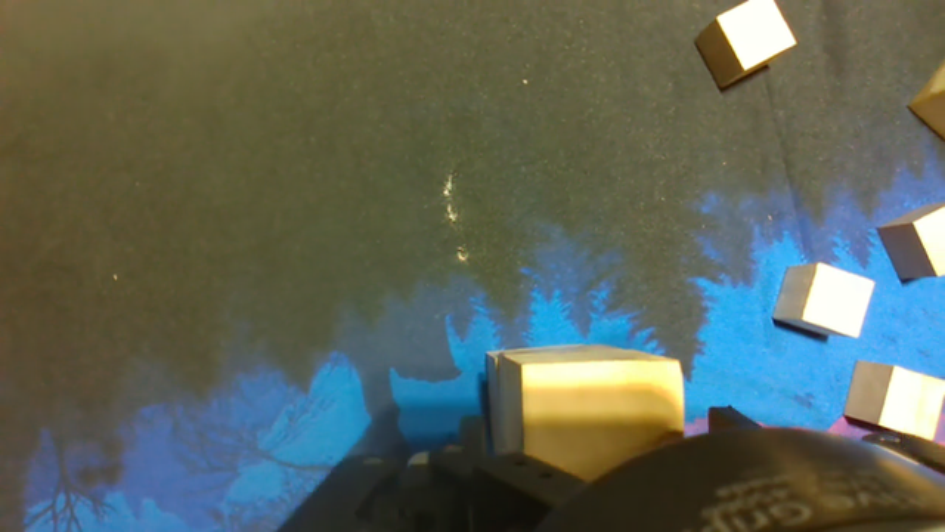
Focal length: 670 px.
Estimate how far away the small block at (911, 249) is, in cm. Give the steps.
Actual span ≈ 3.5 cm
Opposite edges: (911, 212), (911, 278)
Span in the image = 278 - 212 = 66 px
Depth = focal length × actual span / span in the image = 670 × 3.5 / 66 = 35.5 cm
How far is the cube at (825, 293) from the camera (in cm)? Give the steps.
Actual span ≈ 3.3 cm
Opposite edges: (813, 332), (834, 267)
Span in the image = √((834 - 813)² + (332 - 267)²) = 68 px
Depth = focal length × actual span / span in the image = 670 × 3.3 / 68 = 32.5 cm
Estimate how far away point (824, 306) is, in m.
0.324
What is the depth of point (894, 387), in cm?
32.6
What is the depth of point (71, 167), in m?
0.329
